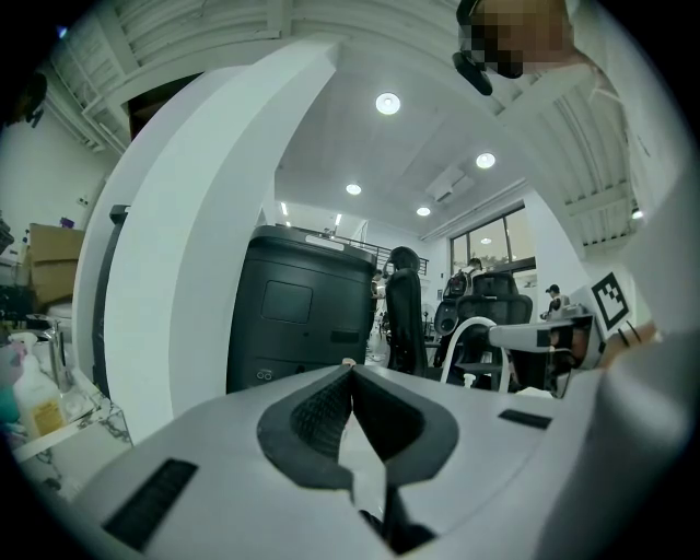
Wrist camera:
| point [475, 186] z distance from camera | 3.84 m. |
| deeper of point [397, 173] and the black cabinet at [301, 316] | Point [397, 173]. |
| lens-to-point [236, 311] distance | 0.48 m. |
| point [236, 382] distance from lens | 0.44 m. |
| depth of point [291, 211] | 5.62 m. |
